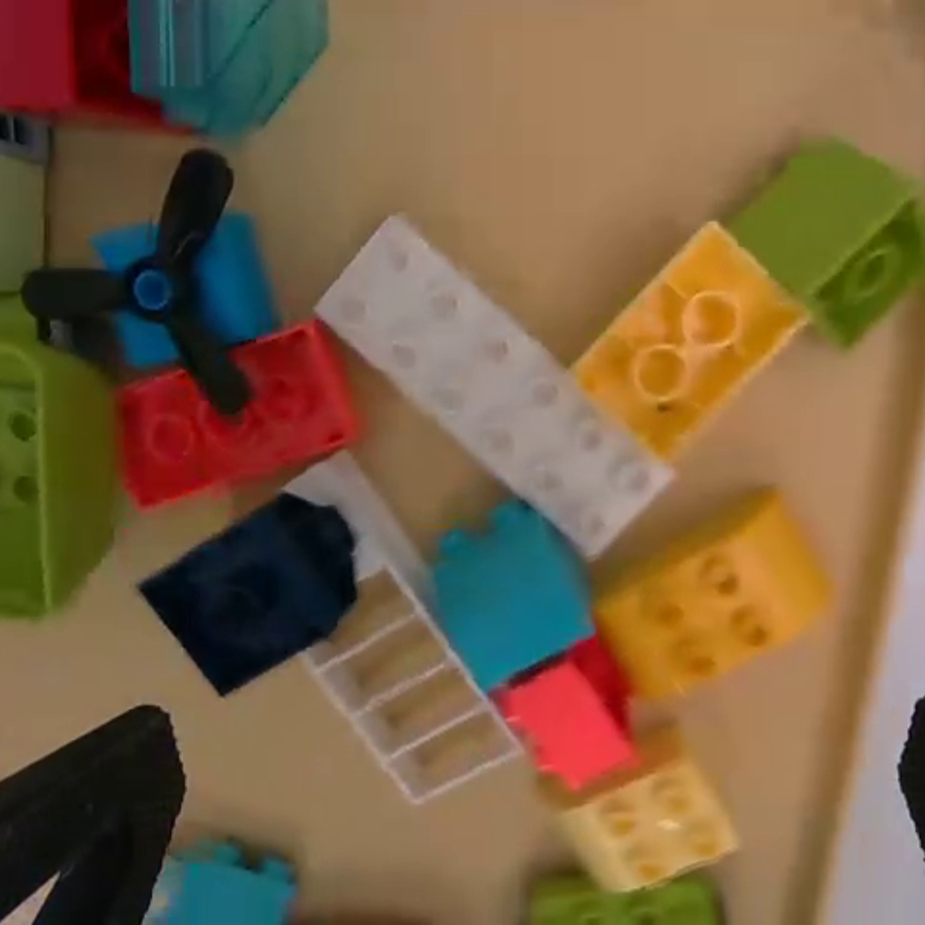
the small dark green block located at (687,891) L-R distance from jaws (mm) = right 43
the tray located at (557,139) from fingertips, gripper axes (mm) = right 4, then up 64, then forward 139
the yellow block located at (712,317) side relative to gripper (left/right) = right
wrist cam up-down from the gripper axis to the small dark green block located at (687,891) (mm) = down 137
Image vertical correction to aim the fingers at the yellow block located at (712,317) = up
